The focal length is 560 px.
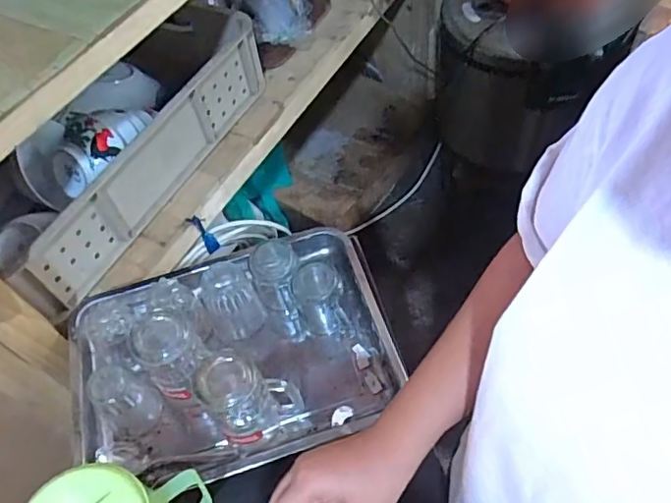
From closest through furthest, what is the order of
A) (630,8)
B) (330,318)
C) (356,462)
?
(356,462) → (330,318) → (630,8)

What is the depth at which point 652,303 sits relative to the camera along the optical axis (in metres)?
0.246

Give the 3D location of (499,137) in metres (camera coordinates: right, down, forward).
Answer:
(0.362, -0.252, 1.234)

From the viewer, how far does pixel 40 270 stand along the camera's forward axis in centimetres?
73.5

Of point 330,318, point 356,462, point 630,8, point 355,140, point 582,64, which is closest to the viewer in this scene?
point 356,462

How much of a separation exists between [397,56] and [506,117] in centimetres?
59.2

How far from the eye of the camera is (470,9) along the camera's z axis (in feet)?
3.832

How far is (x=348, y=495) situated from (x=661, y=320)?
0.253 m

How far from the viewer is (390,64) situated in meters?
1.683

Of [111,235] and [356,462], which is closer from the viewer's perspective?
[356,462]

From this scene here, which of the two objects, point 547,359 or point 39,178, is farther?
point 39,178

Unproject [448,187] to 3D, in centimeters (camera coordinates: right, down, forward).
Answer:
(32.4, -18.5, 160.6)

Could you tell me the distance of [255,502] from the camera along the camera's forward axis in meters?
0.599

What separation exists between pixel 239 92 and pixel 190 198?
0.721 feet

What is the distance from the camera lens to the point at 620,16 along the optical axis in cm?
126.6

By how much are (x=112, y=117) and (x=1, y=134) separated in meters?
0.290

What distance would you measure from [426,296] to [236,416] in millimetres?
1038

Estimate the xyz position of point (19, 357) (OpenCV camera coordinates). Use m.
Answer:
(-0.391, 0.131, 0.693)

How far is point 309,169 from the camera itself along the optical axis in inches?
60.40

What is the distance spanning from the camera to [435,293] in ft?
5.117

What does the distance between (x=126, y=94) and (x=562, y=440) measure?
0.952 m

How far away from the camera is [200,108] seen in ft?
3.032

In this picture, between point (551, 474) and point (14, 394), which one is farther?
point (14, 394)
